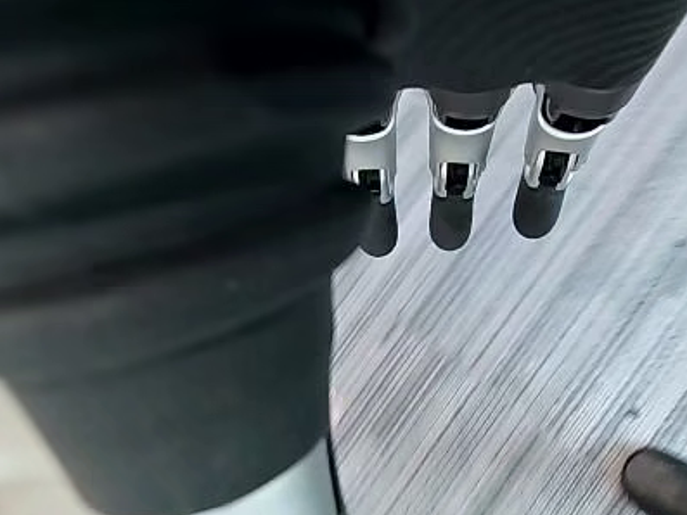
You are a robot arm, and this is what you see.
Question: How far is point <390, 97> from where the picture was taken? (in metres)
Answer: 0.068 m

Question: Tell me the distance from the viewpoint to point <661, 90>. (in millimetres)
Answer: 559 mm

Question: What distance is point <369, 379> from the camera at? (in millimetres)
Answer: 622 mm

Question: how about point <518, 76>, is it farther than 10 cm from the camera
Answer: no

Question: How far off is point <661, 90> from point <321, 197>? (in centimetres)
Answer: 64.1 cm

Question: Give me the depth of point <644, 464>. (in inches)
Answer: 17.8 in

